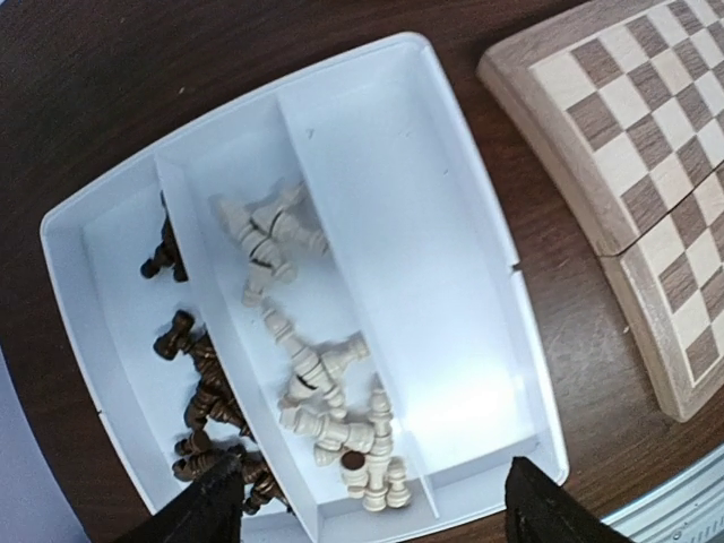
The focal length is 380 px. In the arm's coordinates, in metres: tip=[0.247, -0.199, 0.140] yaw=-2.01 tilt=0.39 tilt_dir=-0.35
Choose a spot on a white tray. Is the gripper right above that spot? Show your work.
White tray: at (365, 125)
Spot straight below the gripper: (383, 367)
Offset right in the picture ≈ -0.012 m
Offset up in the picture ≈ 0.141 m
Picture right, in the arm's axes = (cos(yaw), sin(yaw)) = (cos(-2.01), sin(-2.01)) = (-0.425, -0.905)
Picture up, in the arm's axes = (-sin(yaw), cos(yaw)) = (0.905, -0.425)
Move = offset right × picture right + offset up × picture up = -0.012 × (-0.425, -0.905) + 0.141 × (0.905, -0.425) = (0.133, -0.049) m
New position = tip + move = (0.247, -0.199) + (0.133, -0.049) = (0.380, -0.248) m
Length of the move = √(0.133² + (-0.049)²) = 0.142 m
Lined up (within 0.02 m)? 0.142 ≥ 0.02, so no
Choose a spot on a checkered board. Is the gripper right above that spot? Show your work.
Checkered board: at (612, 87)
Spot straight below the gripper: (383, 367)
Offset right in the picture ≈ 0.142 m
Offset up in the picture ≈ 0.171 m
Picture right, in the arm's axes = (cos(yaw), sin(yaw)) = (cos(-2.01), sin(-2.01)) = (-0.425, -0.905)
Picture up, in the arm's axes = (-sin(yaw), cos(yaw)) = (0.905, -0.425)
Move = offset right × picture right + offset up × picture up = 0.142 × (-0.425, -0.905) + 0.171 × (0.905, -0.425) = (0.094, -0.201) m
New position = tip + move = (0.247, -0.199) + (0.094, -0.201) = (0.341, -0.400) m
Length of the move = √(0.094² + (-0.201)²) = 0.222 m
Lined up (within 0.02 m)? 0.222 ≥ 0.02, so no
